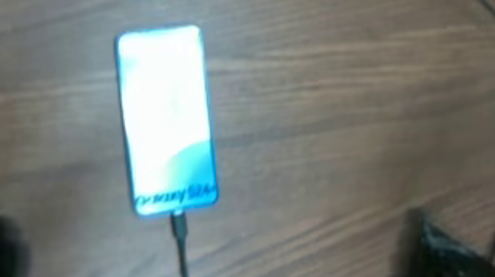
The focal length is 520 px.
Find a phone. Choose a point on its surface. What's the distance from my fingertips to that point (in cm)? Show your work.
Where the fingertips would meet: pixel (212, 246), depth ≈ 9.5 cm
Phone: pixel (160, 55), depth ≈ 45.7 cm
Forward = object depth − fingertip depth = 45.7 − 9.5 = 36.2 cm
Right of the fingertips ≈ -4.9 cm
Down from the fingertips ≈ -4.0 cm
Distance = √(forward² + right² + down²) = √(36.2² + (-4.9)² + (-4.0)²) = 36.7 cm
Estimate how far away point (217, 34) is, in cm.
48.1
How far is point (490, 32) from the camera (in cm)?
56.3
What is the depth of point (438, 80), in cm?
53.9
